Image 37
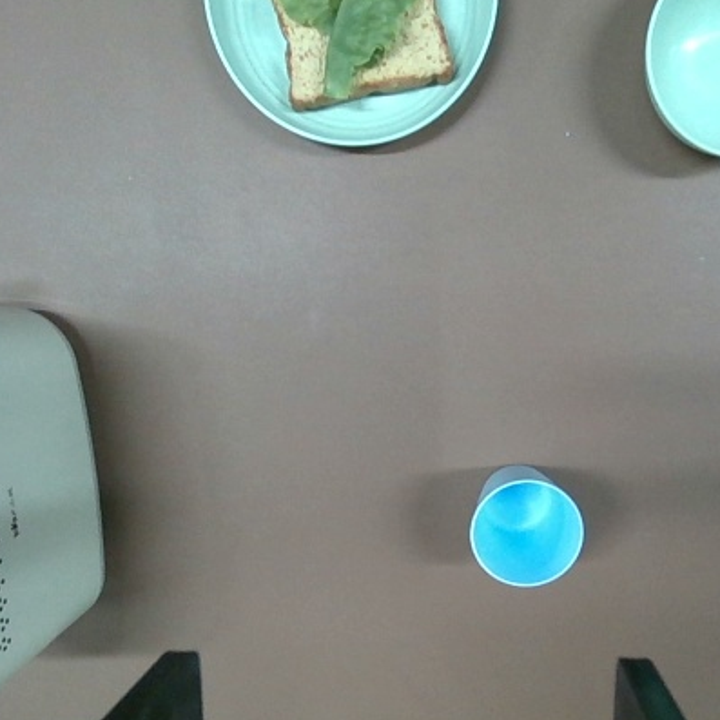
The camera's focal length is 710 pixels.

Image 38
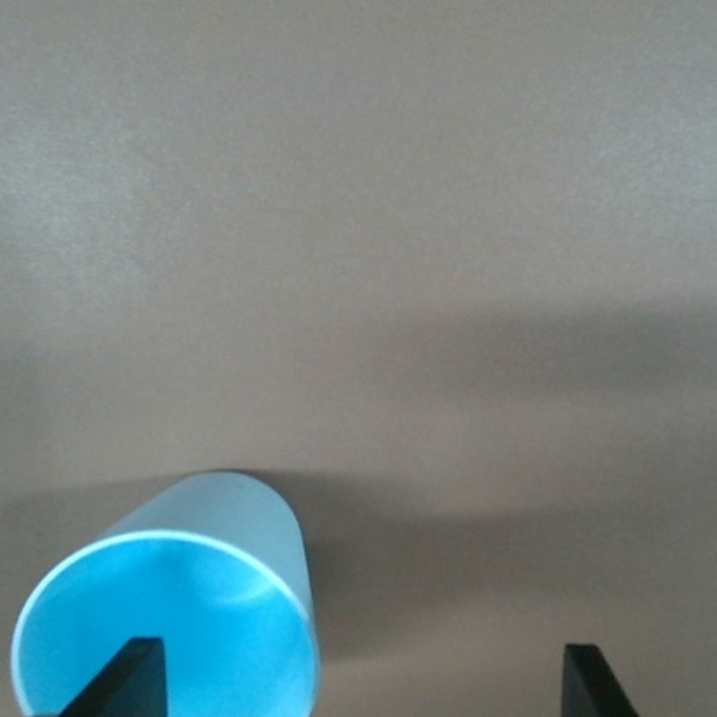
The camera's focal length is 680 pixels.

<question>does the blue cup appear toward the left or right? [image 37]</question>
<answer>right</answer>
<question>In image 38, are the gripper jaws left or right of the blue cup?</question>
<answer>right</answer>
